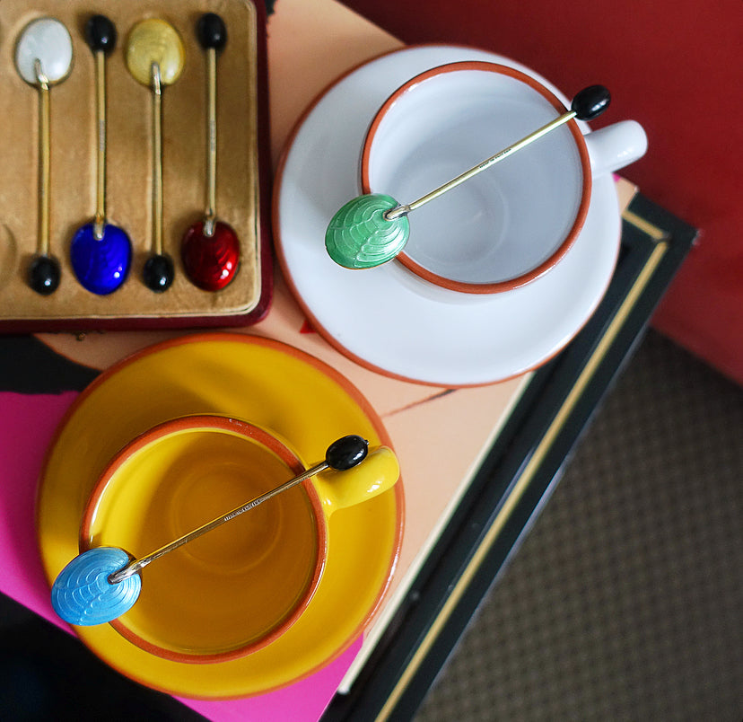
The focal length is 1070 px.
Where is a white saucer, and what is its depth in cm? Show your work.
Pixel: (387, 291)
Edge pixels: (290, 145), (548, 358)
Apparent span = sqrt((548 - 290)**2 + (358 - 145)**2) = 335 px
True span ~ 11.5 cm
Depth = focal length * true span / apparent span = 1070 * 11.5 / 335 = 36.7 cm
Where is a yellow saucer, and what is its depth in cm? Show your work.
Pixel: (257, 400)
Edge pixels: (136, 355), (333, 656)
Apparent span = sqrt((333 - 136)**2 + (656 - 355)**2) = 360 px
True span ~ 12.2 cm
Depth = focal length * true span / apparent span = 1070 * 12.2 / 360 = 36.3 cm
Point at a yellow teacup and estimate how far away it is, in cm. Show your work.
Pixel: (231, 556)
Edge pixels: (112, 623), (395, 459)
Apparent span = sqrt((395 - 112)**2 + (623 - 459)**2) = 327 px
True span ~ 10.6 cm
Depth = focal length * true span / apparent span = 1070 * 10.6 / 327 = 34.7 cm
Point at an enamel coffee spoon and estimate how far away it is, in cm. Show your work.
Pixel: (118, 572)
Edge pixels: (54, 607), (366, 443)
Apparent span = sqrt((366 - 54)**2 + (607 - 443)**2) = 352 px
True span ~ 10.5 cm
Depth = focal length * true span / apparent span = 1070 * 10.5 / 352 = 31.9 cm
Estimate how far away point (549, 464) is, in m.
0.431
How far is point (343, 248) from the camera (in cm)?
33.2
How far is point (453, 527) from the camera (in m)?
0.419
